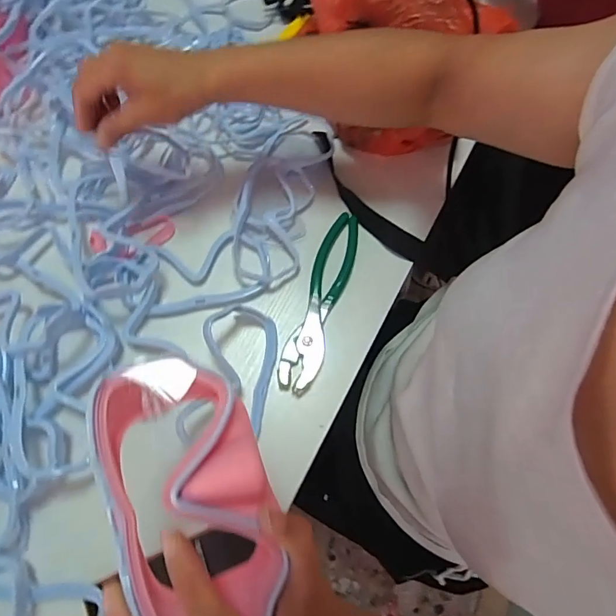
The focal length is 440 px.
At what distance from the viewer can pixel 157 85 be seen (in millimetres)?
360

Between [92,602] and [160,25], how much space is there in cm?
63.4

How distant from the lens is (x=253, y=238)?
1.565 ft

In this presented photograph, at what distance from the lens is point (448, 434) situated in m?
0.306

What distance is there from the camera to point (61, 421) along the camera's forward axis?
15.85 inches

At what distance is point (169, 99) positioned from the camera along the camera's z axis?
36.6 cm

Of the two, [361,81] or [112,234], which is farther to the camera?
[112,234]

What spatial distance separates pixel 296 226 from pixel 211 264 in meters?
0.101

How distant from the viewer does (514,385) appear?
0.244m

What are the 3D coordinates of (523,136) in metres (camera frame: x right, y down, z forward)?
(0.153, -0.122, 0.320)

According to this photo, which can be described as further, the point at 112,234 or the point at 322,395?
the point at 322,395

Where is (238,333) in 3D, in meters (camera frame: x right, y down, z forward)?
(-0.072, 0.026, 0.457)

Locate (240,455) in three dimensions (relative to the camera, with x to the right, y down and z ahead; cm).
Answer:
(-3.6, 7.7, 23.0)

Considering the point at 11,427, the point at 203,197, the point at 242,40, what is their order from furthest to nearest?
the point at 242,40
the point at 203,197
the point at 11,427

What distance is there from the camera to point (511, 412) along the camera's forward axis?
0.800ft

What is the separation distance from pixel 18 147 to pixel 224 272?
28.3 centimetres

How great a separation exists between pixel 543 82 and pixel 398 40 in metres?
0.130

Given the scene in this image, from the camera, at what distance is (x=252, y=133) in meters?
0.519

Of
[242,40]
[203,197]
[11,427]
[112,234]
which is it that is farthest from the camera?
[242,40]

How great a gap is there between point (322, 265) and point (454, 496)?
0.263m

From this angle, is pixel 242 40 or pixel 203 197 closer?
pixel 203 197

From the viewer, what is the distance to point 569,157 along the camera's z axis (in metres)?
0.311

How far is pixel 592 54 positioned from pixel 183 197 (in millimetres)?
372
